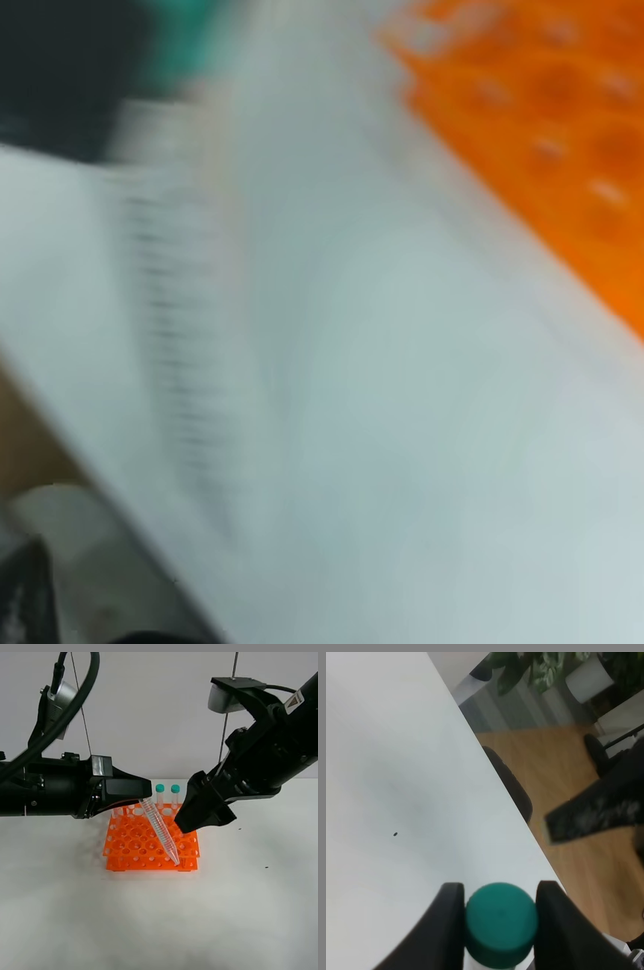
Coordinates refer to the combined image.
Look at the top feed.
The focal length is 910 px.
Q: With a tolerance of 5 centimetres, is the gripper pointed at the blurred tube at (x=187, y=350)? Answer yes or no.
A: no
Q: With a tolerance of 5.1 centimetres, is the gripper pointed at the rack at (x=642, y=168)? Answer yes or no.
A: no
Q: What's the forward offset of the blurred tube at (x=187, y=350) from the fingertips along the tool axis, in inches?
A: 10.8 inches
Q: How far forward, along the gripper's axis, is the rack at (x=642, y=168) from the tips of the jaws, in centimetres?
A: 25.1 centimetres
